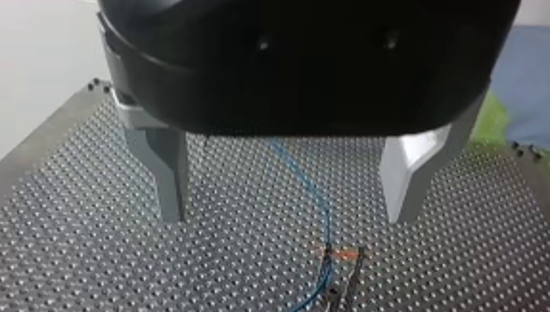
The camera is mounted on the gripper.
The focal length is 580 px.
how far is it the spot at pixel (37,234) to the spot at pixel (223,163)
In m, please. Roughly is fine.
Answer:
It comes to 0.30 meters.
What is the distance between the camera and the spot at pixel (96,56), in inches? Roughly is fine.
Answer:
Maybe 62 inches.
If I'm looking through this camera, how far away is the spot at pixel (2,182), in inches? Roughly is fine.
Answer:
Roughly 30 inches.
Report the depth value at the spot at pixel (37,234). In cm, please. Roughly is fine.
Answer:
The spot at pixel (37,234) sits about 67 centimeters away.
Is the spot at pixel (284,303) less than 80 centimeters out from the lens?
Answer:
yes
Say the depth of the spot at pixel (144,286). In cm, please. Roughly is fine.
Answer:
Roughly 61 centimeters from the viewpoint.
